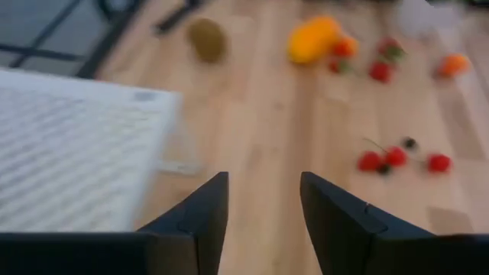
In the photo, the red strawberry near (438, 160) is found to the right of the gripper.
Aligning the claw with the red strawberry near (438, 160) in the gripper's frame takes 22 centimetres to the right and 7 centimetres down.
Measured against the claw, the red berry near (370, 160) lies right.
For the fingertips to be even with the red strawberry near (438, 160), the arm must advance 18 centimetres.
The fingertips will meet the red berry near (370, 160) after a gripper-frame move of 14 centimetres to the right, 7 centimetres down and 18 centimetres forward.
